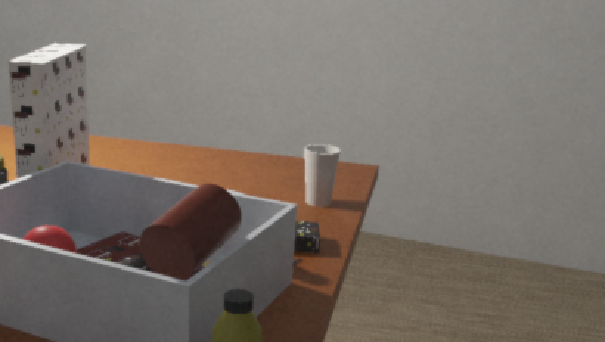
Given the cup at (320, 173) and the box at (49, 108), return the one closer to the camera. -> The box.
40 centimetres — is the surface at (266, 301) closer than that to the camera? -> No.
Has the surface at (87, 179) got more than 300 centimetres of space between it and the camera? -> No.
Estimate the camera's range to the surface at (65, 128). In cm, please. Round it. Spell it out. -> One hundred twenty-three centimetres.
Is the surface at (109, 208) or is the surface at (67, 260) the farther one from the camera? -> The surface at (109, 208).
Checking: how far is the surface at (73, 326) from my camera right now? In cm, please. Round it. Spell it out. -> Eighty-six centimetres.
